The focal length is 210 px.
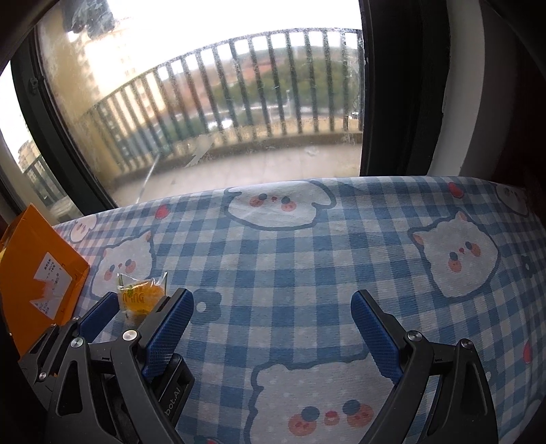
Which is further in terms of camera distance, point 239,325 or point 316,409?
point 239,325

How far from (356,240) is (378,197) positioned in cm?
5.6

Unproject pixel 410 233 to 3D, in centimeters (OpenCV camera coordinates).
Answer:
(11.5, -0.1, 14.8)

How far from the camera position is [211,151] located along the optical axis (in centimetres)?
40.1

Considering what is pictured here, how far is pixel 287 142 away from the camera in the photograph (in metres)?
0.39

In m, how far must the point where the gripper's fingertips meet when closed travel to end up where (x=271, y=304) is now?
0.01

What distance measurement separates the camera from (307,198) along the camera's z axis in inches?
7.54

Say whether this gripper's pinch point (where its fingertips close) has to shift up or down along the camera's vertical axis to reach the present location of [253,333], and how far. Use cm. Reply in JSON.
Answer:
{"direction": "down", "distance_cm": 2.7}

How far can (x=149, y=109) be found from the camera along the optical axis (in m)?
0.32

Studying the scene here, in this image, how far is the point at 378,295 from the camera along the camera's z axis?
0.408ft

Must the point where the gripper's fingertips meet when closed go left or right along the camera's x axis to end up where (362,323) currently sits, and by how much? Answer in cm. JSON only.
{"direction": "right", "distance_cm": 4.6}

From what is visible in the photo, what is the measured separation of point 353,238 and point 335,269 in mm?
32

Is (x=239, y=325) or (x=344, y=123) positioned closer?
(x=239, y=325)

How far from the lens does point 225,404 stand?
95 millimetres

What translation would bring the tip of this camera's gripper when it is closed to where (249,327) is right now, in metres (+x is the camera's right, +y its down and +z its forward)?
(-0.015, 0.024, -0.002)

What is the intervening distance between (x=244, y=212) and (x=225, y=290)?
0.253ft

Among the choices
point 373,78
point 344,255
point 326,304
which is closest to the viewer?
point 326,304

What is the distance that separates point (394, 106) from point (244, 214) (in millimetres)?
301

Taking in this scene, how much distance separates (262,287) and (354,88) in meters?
0.35

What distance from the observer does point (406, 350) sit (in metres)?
0.06

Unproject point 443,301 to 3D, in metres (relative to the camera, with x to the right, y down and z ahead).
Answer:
(0.124, 0.048, 0.108)

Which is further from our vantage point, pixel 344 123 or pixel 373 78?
pixel 344 123

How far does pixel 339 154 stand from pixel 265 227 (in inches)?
11.95

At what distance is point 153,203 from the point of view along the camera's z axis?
23.5 cm

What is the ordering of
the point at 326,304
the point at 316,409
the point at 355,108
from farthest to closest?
1. the point at 355,108
2. the point at 326,304
3. the point at 316,409

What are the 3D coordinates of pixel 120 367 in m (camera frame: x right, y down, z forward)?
(-0.053, 0.046, 0.048)

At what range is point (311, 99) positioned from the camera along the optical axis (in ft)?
1.02
